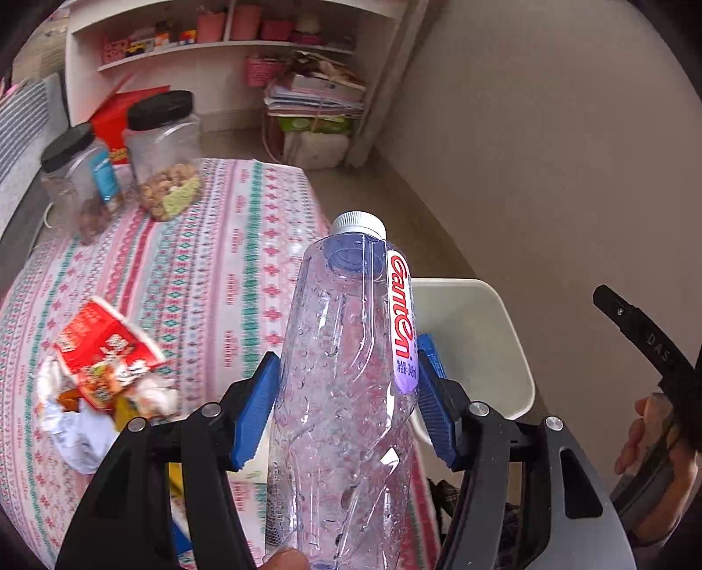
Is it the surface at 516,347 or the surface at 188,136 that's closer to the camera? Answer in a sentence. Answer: Looking at the surface at 516,347 and the surface at 188,136, what sits nearer the lens is the surface at 188,136.
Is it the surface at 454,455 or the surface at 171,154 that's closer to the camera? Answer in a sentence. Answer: Looking at the surface at 454,455 and the surface at 171,154, what sits nearer the lens is the surface at 454,455.
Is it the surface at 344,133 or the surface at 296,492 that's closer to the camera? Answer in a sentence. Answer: Looking at the surface at 344,133 and the surface at 296,492, what sits nearer the lens is the surface at 296,492.
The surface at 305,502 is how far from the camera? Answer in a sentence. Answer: As far as I can tell, the surface at 305,502 is 6.9 cm from the camera.
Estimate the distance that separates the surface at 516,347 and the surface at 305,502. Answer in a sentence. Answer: The surface at 516,347 and the surface at 305,502 are 40.0 cm apart.
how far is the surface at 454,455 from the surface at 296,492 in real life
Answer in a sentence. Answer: The surface at 296,492 and the surface at 454,455 sit about 5.2 cm from each other.
